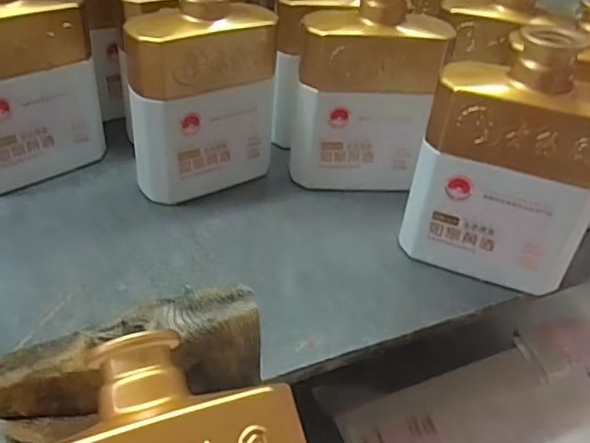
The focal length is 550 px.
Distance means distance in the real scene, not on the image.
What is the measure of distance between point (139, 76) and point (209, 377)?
0.714ft

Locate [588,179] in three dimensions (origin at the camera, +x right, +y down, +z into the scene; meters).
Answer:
(0.172, -0.025, 0.329)

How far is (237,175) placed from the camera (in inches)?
18.34

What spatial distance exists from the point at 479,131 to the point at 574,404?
0.273m

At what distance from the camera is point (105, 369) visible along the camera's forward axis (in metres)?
0.222

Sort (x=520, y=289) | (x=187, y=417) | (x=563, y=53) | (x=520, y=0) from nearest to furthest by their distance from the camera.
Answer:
(x=187, y=417)
(x=563, y=53)
(x=520, y=289)
(x=520, y=0)

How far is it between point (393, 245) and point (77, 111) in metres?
0.273

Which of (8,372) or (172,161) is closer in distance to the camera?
(8,372)

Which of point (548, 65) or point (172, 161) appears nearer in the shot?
point (548, 65)

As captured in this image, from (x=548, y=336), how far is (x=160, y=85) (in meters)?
0.413

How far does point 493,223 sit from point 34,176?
351mm

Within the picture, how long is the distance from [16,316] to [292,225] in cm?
20.1

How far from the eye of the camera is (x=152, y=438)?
7.77 inches

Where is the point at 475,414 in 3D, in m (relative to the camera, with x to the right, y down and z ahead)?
(0.144, 0.154, 0.453)

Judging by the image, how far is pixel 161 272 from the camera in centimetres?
38.1

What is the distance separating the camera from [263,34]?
399mm

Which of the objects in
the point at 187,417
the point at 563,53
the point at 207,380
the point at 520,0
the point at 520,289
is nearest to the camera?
the point at 187,417

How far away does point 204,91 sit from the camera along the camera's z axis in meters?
0.397

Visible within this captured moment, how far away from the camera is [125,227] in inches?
16.28

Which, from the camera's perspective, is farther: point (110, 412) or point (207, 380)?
point (207, 380)

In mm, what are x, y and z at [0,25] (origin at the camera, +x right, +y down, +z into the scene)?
(-201, -133, 369)

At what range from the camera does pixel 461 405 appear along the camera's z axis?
0.458 m

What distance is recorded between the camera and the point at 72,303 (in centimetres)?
35.4
